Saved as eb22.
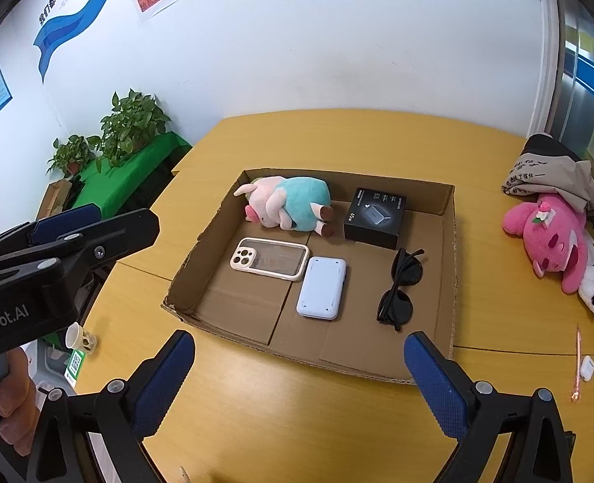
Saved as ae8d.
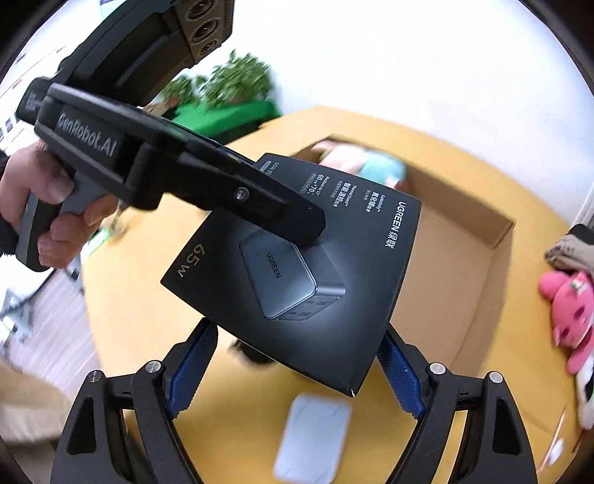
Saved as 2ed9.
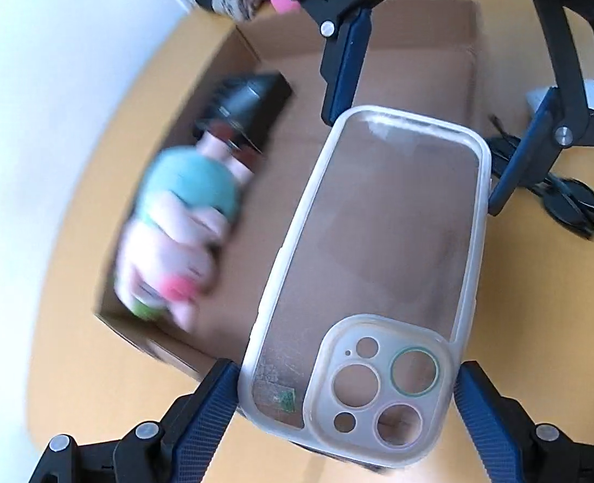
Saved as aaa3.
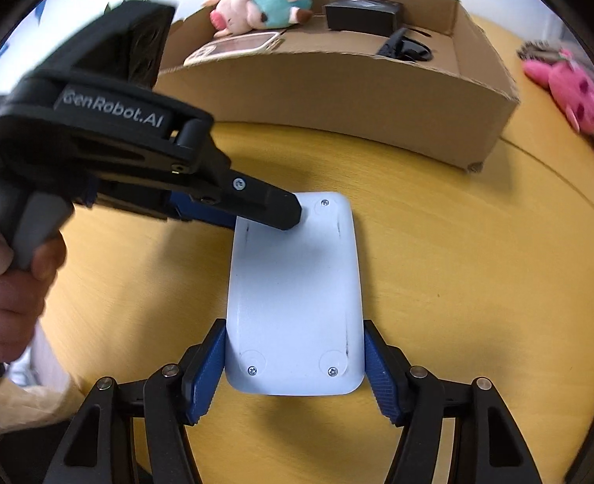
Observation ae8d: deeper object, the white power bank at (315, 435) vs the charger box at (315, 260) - The white power bank.
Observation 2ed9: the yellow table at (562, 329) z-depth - 20.8 cm.
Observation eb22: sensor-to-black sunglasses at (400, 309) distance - 38.3 cm.
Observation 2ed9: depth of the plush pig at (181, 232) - 31.3 cm.
